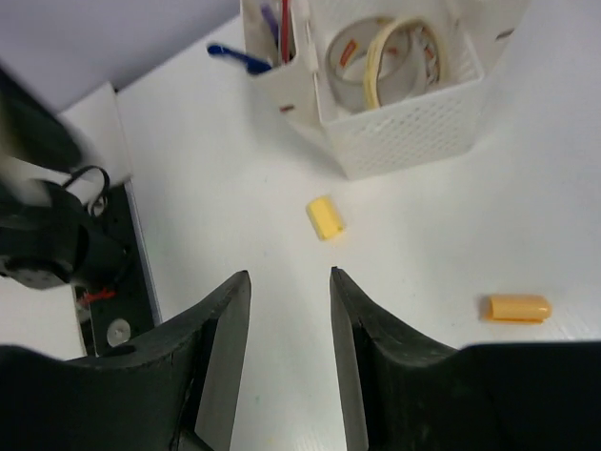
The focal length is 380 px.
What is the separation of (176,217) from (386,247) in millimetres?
241

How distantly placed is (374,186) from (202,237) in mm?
192

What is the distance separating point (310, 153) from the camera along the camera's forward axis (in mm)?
405

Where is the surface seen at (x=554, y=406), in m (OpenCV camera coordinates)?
(0.021, 0.015, 0.030)

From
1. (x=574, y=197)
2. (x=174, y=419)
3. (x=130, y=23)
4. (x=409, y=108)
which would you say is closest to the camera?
(x=174, y=419)

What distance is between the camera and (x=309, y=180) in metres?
0.394

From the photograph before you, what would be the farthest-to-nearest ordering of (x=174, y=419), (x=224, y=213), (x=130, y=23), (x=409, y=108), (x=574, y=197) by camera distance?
1. (x=130, y=23)
2. (x=224, y=213)
3. (x=574, y=197)
4. (x=409, y=108)
5. (x=174, y=419)

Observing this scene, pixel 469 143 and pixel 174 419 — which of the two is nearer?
pixel 174 419

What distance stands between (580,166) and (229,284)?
327 millimetres

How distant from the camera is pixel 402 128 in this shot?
0.305 meters

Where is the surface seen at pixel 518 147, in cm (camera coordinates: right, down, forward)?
(19.6, -7.0, 33.5)

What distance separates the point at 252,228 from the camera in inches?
15.57

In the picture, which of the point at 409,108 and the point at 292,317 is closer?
the point at 409,108

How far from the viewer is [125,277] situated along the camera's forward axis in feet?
1.379

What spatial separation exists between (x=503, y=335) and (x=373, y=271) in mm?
113

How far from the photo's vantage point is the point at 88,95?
0.567 metres

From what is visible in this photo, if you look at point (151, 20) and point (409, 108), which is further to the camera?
point (151, 20)

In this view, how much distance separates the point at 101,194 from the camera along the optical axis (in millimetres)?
479

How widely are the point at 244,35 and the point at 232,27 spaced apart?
0.240 meters

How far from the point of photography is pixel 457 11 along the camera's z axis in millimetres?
277

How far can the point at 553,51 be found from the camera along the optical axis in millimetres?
356

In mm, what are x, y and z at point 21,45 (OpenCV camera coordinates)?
(-357, -230, 480)

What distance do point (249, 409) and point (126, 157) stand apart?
0.351 m
